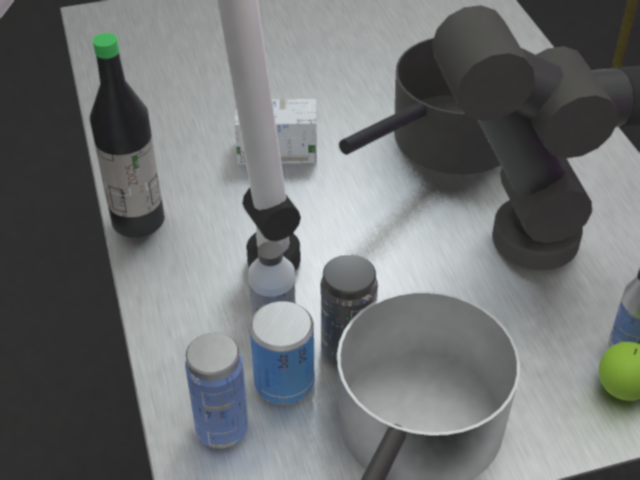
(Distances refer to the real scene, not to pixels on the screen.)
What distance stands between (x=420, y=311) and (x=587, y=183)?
43.1cm

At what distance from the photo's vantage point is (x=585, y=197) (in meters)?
1.273

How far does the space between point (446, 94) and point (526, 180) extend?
1.313 ft

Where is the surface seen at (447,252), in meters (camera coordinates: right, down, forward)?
(0.176, 0.017, 1.372)

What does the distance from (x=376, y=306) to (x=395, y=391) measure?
117 mm

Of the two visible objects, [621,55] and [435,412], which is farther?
[621,55]

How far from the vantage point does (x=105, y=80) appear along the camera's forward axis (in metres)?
1.235

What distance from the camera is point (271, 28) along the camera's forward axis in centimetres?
176.8

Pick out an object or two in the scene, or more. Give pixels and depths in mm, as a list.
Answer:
- pot [425,387]: 1205 mm

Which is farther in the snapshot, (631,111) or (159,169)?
(159,169)

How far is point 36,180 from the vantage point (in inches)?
107.75

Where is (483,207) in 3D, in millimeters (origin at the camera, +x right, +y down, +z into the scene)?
(236, -47, 1436)

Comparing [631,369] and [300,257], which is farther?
[300,257]

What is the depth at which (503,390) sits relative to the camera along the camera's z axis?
1.159 metres

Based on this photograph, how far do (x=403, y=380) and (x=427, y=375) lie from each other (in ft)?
0.101

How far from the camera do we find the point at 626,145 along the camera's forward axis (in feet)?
5.030

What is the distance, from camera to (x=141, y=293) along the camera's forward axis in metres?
1.321

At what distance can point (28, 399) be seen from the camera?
87.22 inches
